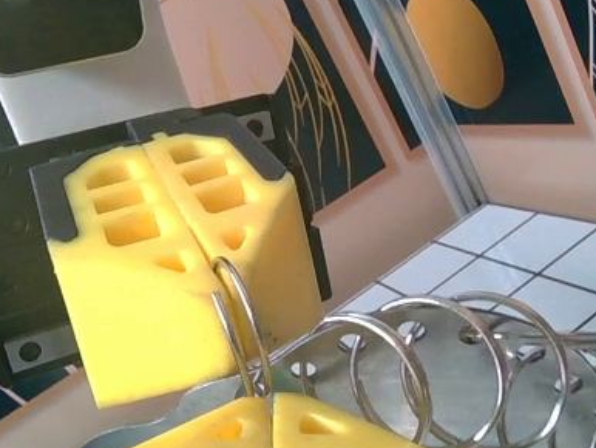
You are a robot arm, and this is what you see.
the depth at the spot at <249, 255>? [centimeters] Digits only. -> 10
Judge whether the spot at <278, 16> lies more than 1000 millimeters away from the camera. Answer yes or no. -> No
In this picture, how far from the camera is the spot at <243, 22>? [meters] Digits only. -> 0.79
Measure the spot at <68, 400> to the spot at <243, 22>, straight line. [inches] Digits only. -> 21
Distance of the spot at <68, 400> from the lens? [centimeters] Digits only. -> 77
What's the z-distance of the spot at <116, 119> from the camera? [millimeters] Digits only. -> 163
